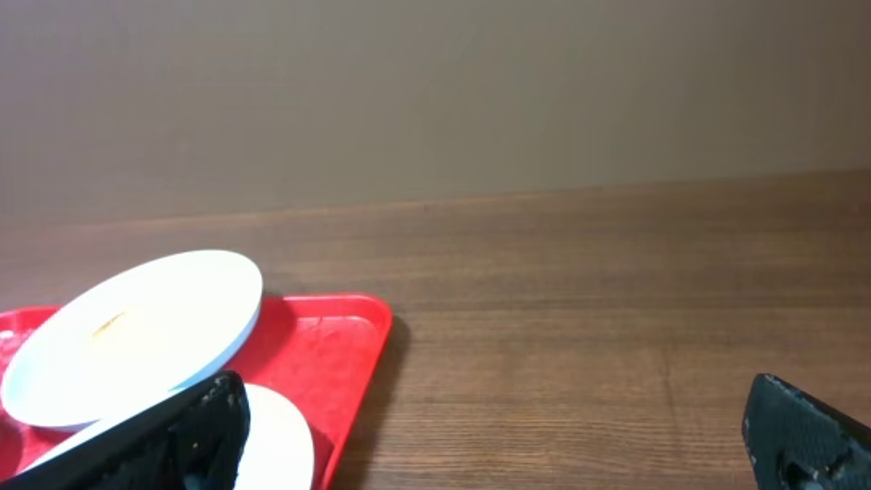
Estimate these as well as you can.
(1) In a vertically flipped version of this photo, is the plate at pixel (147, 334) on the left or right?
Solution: Left
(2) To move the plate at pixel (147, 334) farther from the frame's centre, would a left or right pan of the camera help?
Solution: Right
